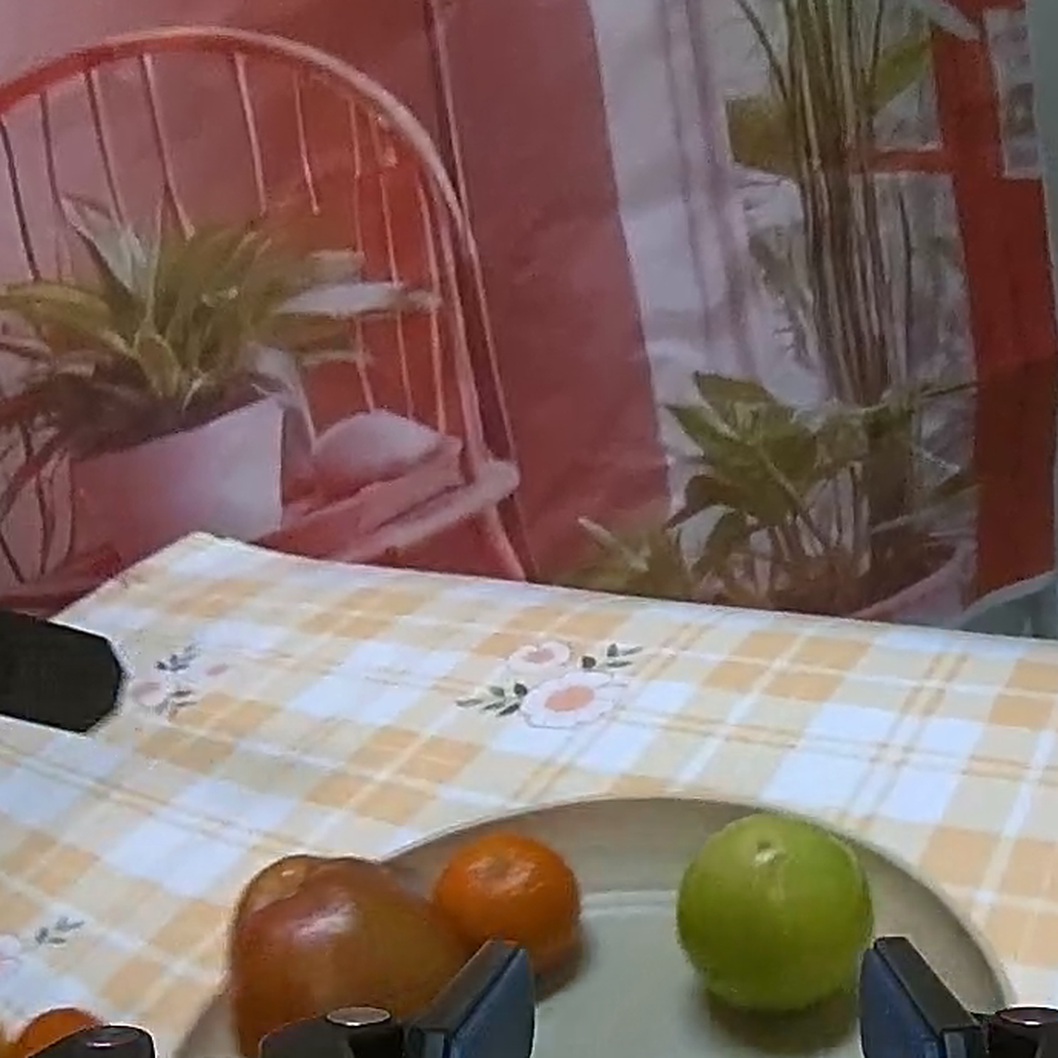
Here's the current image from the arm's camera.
Q1. To wedge a folded napkin into the gap between the mandarin @ 513,894 and the red apple, which side of the red apple should it go against, from the camera's view: right or left?
A1. right

Q2. Starting at the middle of the photo, does the path to the green fruit @ 774,914 head towards or away from the right border?
A2. towards

Q3. If a line-scan sensor read this frame column by column starting from the right edge, which would it capture first, the red apple or the green fruit @ 774,914?
A3. the green fruit

